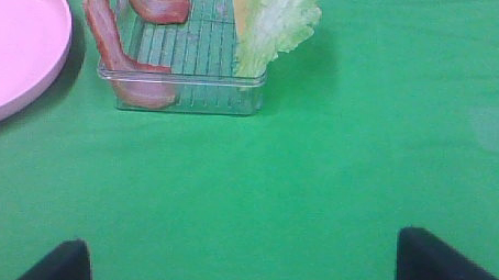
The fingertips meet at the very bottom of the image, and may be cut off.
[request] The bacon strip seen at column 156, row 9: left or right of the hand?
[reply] Left
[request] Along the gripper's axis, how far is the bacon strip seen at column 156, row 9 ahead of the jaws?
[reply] Approximately 43.9 cm
